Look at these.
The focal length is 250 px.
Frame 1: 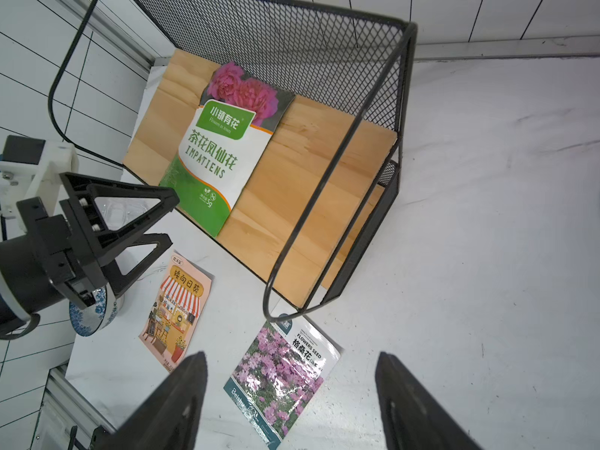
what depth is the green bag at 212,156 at Around 25.3 centimetres.
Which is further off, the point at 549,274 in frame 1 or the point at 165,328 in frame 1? The point at 165,328 in frame 1.
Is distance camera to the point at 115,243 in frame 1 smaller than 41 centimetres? Yes.
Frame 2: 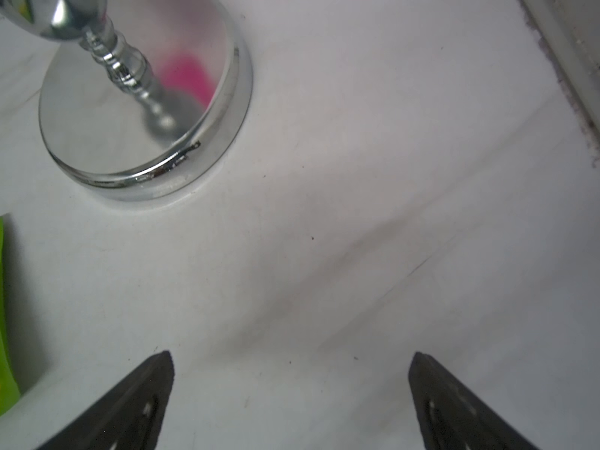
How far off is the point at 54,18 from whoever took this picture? Around 10.7 centimetres.
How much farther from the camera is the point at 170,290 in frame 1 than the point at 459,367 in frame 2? 34.9 centimetres.
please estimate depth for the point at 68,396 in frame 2 Around 13.9 centimetres.
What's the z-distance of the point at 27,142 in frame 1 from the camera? Around 18.9 centimetres.
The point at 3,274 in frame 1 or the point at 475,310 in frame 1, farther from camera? The point at 475,310 in frame 1.
